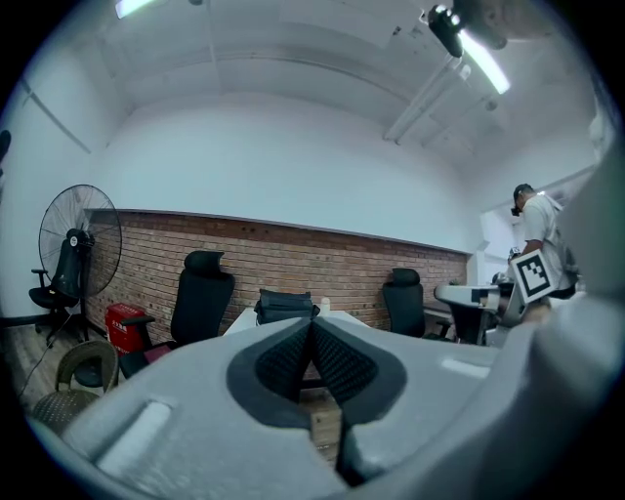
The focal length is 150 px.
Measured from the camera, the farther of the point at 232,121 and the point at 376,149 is the point at 376,149.
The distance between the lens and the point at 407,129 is 1.51 m.
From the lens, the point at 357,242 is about 1.44 m away.
